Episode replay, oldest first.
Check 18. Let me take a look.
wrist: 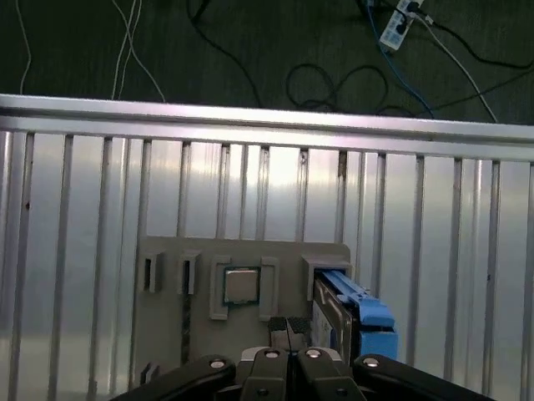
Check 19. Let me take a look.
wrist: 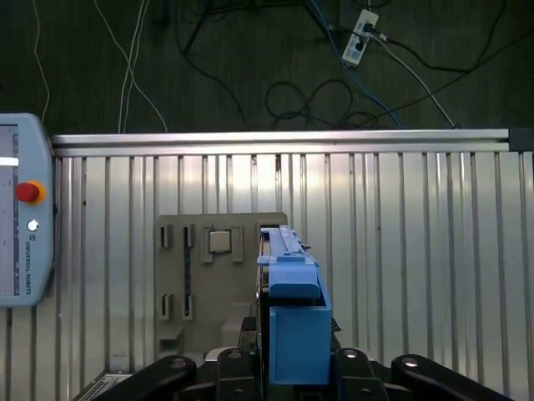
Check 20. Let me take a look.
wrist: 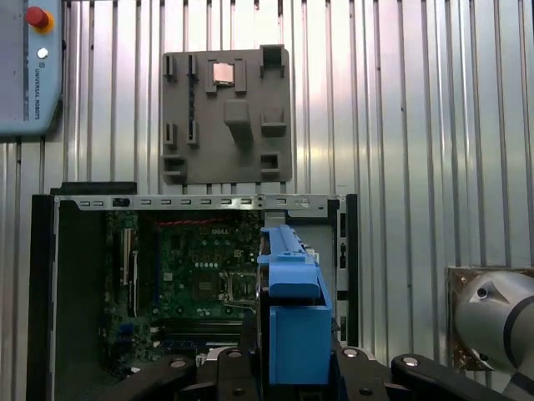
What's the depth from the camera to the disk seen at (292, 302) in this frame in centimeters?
11.4 cm

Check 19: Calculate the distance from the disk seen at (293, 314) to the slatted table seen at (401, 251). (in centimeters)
47.7 cm

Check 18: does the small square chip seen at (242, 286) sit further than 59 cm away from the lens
no

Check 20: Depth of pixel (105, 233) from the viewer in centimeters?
51.3 cm

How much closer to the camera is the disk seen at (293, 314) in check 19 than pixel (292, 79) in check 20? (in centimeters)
43.7 cm

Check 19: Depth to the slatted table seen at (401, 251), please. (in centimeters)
53.5 cm

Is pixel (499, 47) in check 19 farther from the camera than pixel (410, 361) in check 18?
yes

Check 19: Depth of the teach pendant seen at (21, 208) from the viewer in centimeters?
50.0 cm

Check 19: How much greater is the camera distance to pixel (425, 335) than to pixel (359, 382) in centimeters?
43.5 cm

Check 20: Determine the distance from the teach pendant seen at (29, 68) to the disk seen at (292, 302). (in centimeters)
60.6 cm

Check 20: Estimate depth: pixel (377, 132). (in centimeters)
54.0 cm

